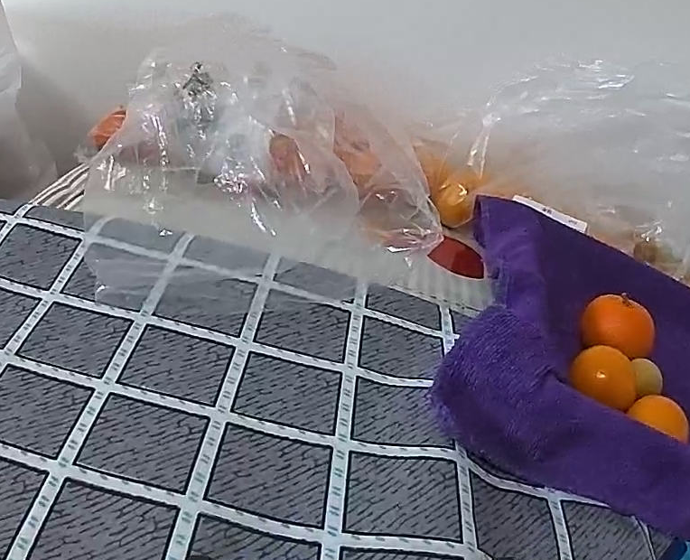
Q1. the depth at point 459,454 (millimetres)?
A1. About 183 mm.

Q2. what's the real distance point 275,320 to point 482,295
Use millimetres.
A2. Around 139 mm, point to point.

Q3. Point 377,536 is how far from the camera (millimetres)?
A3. 150 mm or so.

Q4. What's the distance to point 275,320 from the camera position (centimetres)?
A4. 23.0 cm or so.

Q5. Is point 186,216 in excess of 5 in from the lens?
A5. yes

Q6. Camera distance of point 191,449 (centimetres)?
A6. It's roughly 16.3 cm from the lens.

